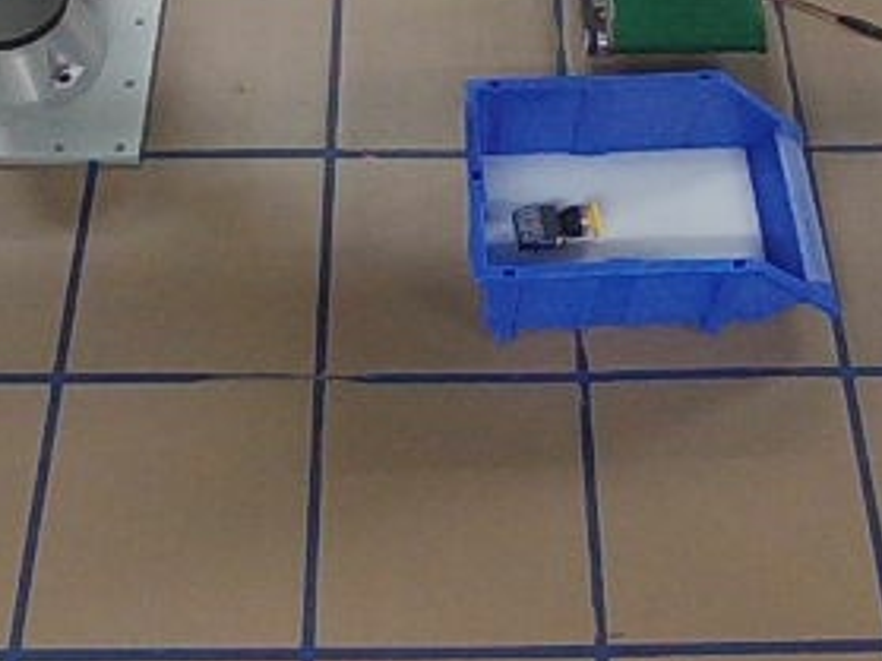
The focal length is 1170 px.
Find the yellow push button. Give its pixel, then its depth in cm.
(535, 226), 107.3 cm
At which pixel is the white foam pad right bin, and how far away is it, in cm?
(659, 207), 109.8 cm
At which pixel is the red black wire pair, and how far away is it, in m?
(839, 17), 1.258 m
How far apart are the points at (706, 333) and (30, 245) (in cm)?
65.0
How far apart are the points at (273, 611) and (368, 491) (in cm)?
12.5
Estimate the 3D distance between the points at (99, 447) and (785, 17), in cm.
82.4
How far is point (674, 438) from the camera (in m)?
1.031
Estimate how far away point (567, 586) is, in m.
0.965
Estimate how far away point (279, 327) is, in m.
1.087
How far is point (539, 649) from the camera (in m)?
0.947
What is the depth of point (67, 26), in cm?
116.3
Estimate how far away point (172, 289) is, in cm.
111.1
